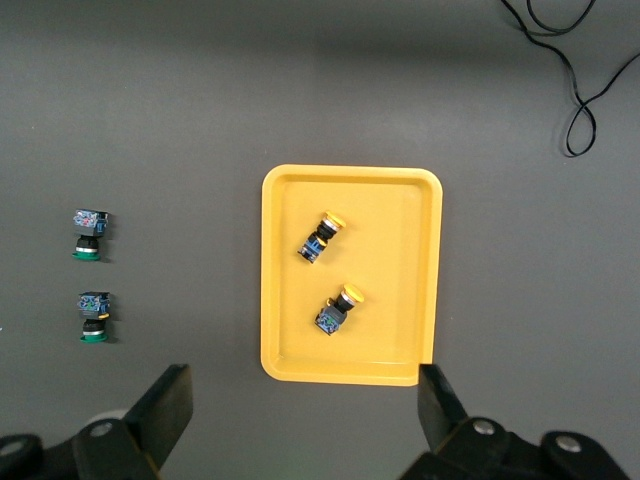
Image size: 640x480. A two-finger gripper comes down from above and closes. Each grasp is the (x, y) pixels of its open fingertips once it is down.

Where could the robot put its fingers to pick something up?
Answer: [[308, 226], [333, 246]]

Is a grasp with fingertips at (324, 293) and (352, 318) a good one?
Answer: Yes

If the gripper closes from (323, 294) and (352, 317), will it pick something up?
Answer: Yes

